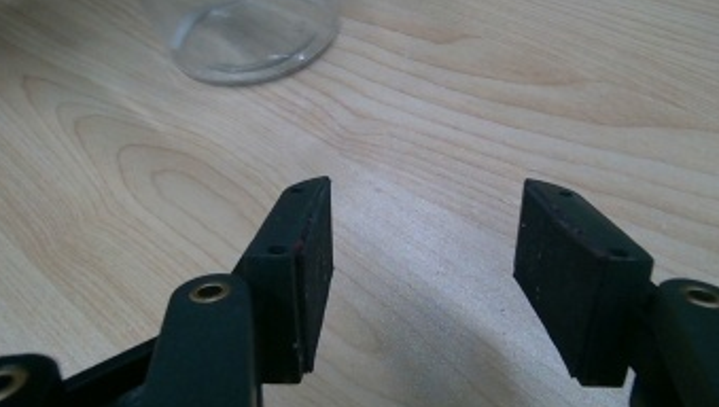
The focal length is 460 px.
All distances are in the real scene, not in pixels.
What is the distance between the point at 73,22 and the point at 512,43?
212mm

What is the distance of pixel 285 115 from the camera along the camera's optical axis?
0.587 ft

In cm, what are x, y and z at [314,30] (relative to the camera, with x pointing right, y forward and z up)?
(-1.8, 19.4, 7.3)

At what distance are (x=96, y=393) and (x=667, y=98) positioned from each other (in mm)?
191

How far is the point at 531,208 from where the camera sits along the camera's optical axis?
0.301 ft

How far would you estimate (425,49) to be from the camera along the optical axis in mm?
194

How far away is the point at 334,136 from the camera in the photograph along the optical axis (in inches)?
6.68

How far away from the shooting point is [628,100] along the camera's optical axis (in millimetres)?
165

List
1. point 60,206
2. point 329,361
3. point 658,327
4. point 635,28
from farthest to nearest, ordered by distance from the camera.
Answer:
1. point 635,28
2. point 60,206
3. point 329,361
4. point 658,327

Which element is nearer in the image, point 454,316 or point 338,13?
point 454,316

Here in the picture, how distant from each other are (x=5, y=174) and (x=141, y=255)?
0.240 feet

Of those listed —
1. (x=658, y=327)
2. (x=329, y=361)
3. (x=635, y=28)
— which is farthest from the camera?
(x=635, y=28)

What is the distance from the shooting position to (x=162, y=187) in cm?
16.5

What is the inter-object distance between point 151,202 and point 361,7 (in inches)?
5.12

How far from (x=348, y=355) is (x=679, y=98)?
0.150 meters

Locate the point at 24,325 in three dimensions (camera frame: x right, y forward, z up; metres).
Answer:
(-0.097, 0.139, -0.035)

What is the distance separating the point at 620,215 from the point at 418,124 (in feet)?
0.244

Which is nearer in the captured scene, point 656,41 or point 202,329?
point 202,329

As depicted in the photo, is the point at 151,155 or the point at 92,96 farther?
the point at 92,96

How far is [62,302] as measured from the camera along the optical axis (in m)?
0.142

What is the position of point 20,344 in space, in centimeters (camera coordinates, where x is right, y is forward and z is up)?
(-9.6, 13.6, -4.0)

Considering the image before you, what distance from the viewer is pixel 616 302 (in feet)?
0.225

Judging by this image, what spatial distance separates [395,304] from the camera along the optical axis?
0.129 meters
